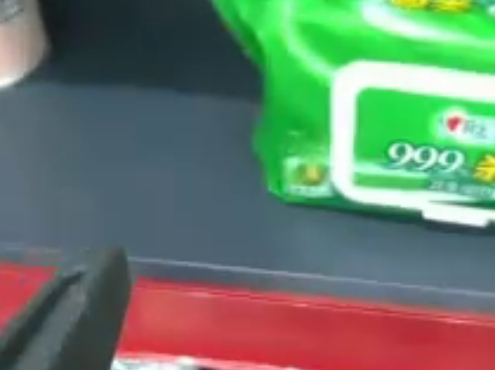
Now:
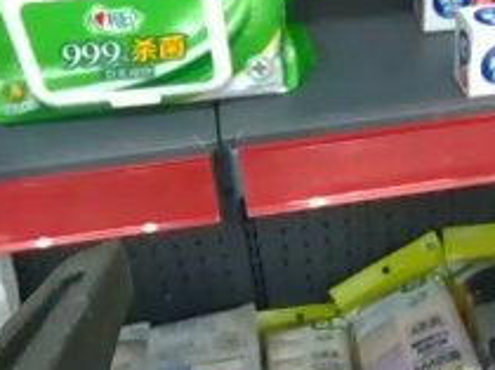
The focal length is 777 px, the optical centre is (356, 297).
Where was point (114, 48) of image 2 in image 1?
[455, 158]
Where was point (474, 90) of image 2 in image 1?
out of view
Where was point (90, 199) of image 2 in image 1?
[375, 336]
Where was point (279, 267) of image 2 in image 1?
hidden
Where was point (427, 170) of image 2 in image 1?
out of view
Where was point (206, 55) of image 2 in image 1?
out of view
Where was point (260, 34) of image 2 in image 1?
out of view
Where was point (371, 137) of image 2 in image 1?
out of view
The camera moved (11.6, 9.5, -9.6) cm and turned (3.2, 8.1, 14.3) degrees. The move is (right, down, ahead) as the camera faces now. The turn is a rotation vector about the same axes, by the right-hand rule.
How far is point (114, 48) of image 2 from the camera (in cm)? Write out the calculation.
Same point in image 1: (455, 158)
Lens distortion: small
Corrected for the turn = (455, 158) rotated by (-3.2, -8.1, -14.3) degrees = (314, 196)
Shift in x = 314 - 114 = 200 px
Pixels from centre = 314 - 356 = -42 px
Depth = (focal length · move right - pixels from centre · move ahead) / shift = (777 · 11.6 - (-42) · (-9.6)) / 200 = (9013.2 - 403.2) / 200 = 8610 / 200 = 43.0 cm
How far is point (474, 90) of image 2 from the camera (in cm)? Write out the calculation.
Same point in image 1: out of view, so can't triangulate
Depth by eye ≈ 44.9 cm
